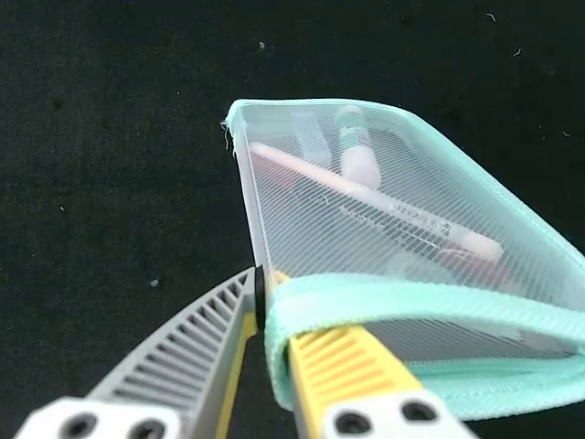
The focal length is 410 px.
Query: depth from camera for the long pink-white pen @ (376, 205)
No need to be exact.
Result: 22 centimeters
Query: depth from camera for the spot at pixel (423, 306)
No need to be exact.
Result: 11 centimeters
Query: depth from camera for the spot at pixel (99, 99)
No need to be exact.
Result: 29 centimeters
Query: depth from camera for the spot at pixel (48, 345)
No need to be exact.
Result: 25 centimeters
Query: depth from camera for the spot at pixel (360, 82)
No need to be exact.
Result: 31 centimeters
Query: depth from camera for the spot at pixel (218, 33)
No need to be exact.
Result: 31 centimeters
